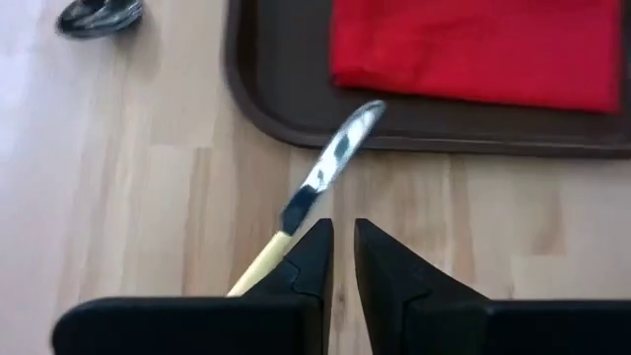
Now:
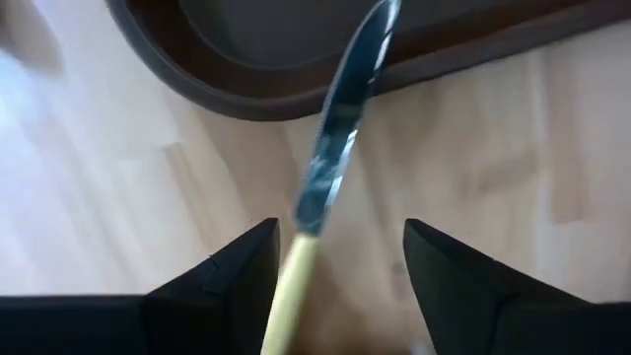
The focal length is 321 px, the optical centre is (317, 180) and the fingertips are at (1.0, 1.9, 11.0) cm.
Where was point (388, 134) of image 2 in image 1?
[357, 186]
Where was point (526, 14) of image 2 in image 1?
[443, 135]
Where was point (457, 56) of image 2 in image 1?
[405, 145]
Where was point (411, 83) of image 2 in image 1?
[377, 150]
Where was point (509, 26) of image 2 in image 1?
[433, 137]
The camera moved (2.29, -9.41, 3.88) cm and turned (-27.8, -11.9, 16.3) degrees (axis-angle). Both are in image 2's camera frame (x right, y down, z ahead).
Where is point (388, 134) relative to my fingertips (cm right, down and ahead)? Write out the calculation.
Same point in image 1: (357, 186)
Lens distortion: small
Corrected for the turn = (357, 186) rotated by (27.8, 11.9, -16.3) degrees = (413, -10)
Disparity in y = -10 − 134 = -144 px
Pixels from centre = -10 − 180 = -190 px
Depth = (focal length × move down − pixels from centre × move ahead) ÷ disparity = (321 × (-9.41) − (-190) × 3.88) ÷ (-144) = (-3020.61 − (-737.2)) ÷ (-144) = -2283.41 ÷ (-144) = 15.9 cm
Right of the camera = (x − centre x) × depth ÷ focal length = (388 − 317) × 15.9 ÷ 321 = 3.5 cm
Down from the camera = (y − centre y) × depth ÷ focal length = (134 − 180) × 15.9 ÷ 321 = -2.3 cm
Offset = (right, down, depth) − fingertips = (3.5, -2.3, 15.9) − (1.0, 1.9, 11.0) = (2.5, -4.2, 4.9) cm
Would closing now pinch that exact spot? no
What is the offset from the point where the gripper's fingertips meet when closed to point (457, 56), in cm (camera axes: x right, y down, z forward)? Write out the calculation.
Same point in image 1: (405, 145)
Lens distortion: small
Corrected for the turn = (405, 145) rotated by (27.8, 11.9, -16.3) degrees = (468, -94)
Disparity in y = -94 − 56 = -150 px
Pixels from centre = -94 − 180 = -274 px
Depth = (focal length × move down − pixels from centre × move ahead) ÷ disparity = (321 × (-9.41) − (-274) × 3.88) ÷ (-150) = (-3020.61 − (-1063.12)) ÷ (-150) = -1957.49 ÷ (-150) = 13.0 cm
Right of the camera = (x − centre x) × depth ÷ focal length = (457 − 317) × 13.0 ÷ 321 = 5.7 cm
Down from the camera = (y − centre y) × depth ÷ focal length = (56 − 180) × 13.0 ÷ 321 = -5.0 cm
Offset = (right, down, depth) − fingertips = (5.7, -5.0, 13.0) − (1.0, 1.9, 11.0) = (4.7, -6.9, 2.0) cm
Would closing now pinch that exact spot? no
